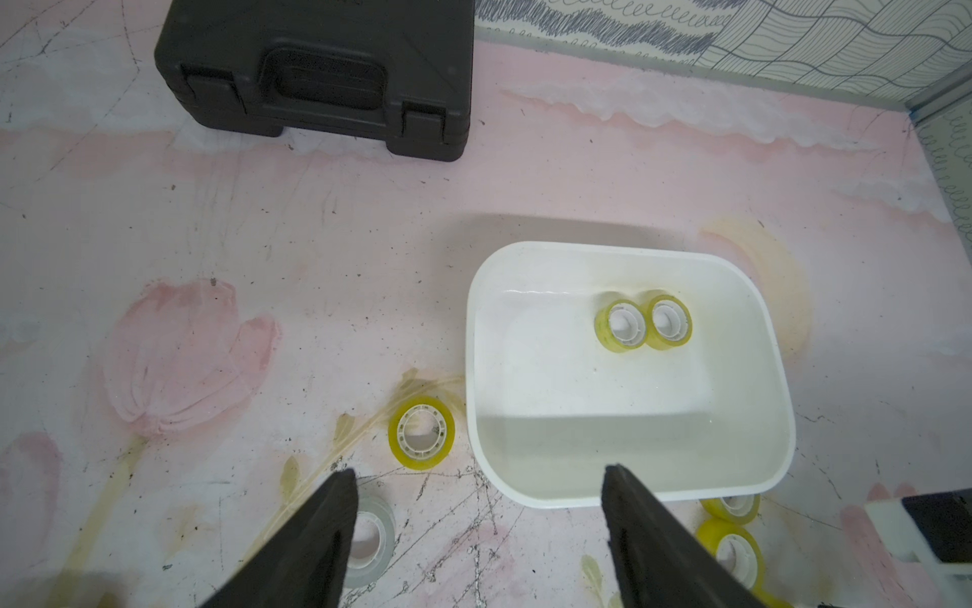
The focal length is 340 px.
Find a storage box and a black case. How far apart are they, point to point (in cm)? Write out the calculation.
Storage box: at (579, 401), depth ≈ 28.9 cm
Black case: at (314, 79), depth ≈ 28.3 cm
Gap across the image ≈ 33.5 cm
Depth gap = 28.9 − 28.3 = 0.6 cm
Distance = √(gap across the image² + depth gap²) = √(33.5² + 0.6²) = 33.5 cm
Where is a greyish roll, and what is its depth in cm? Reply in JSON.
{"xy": [388, 531], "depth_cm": 22.6}
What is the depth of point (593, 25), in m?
0.407
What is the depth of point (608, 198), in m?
0.355
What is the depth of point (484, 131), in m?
0.350
